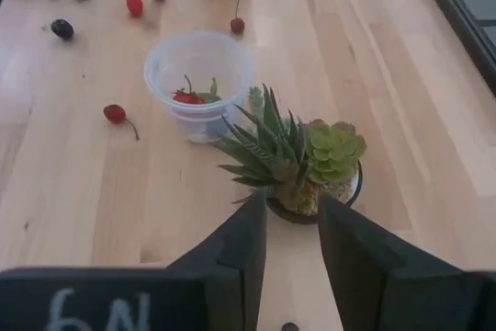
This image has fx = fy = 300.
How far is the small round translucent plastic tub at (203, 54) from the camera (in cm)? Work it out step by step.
Physical size ≈ 11.1 cm
Edge pixels: (172, 36), (235, 118)
Size in the image = √((235 - 172)² + (118 - 36)²) = 103 px
Depth = focal length · physical size / size in the image = 300 · 11.1 / 103 = 32.3 cm
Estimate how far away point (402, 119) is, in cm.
39.2
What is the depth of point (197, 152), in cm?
34.1
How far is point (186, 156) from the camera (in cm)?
33.8
